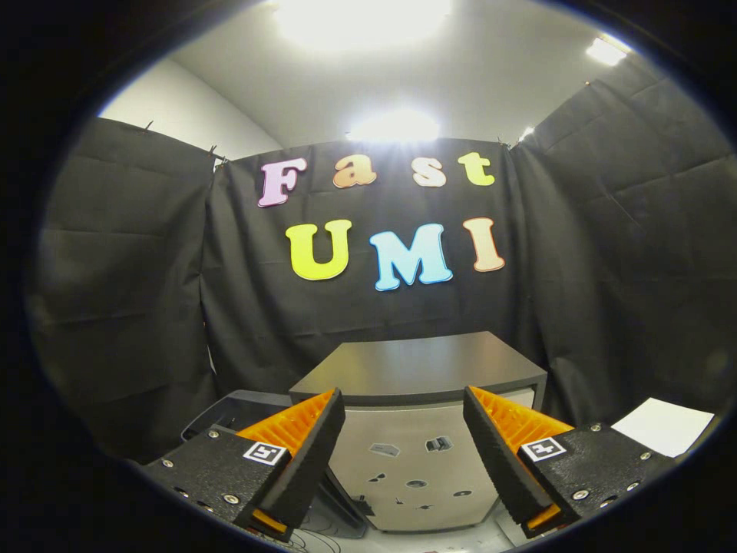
Using depth, how far is the spot at pixel (x=282, y=124) from the spot at pixel (x=427, y=144)? Roughly is fine.
75 in.
How much distance separates the camera from the spot at pixel (x=427, y=144)? Roughly is fine.
49 in.
distance from the spot at pixel (x=262, y=323) to the spot at pixel (x=504, y=252)? Roughly is fine.
46 in.
Which one is more in the foreground, the spot at pixel (x=282, y=124) or the spot at pixel (x=276, y=163)?
The spot at pixel (x=276, y=163).
From this vantage point, how far off is the spot at pixel (x=220, y=397)? Roughly is fine.
36 in.
